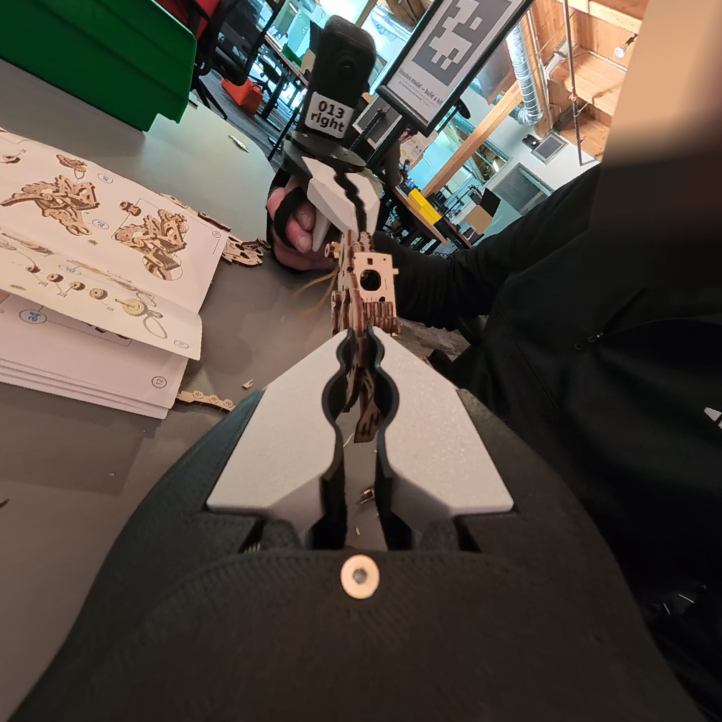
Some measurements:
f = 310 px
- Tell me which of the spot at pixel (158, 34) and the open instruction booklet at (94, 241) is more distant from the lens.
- The farther one is the spot at pixel (158, 34).
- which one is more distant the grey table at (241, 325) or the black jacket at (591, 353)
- Probably the black jacket.
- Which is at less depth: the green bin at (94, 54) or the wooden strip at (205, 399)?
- That would be the wooden strip.
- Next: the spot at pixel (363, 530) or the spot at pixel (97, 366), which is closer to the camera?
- the spot at pixel (97, 366)
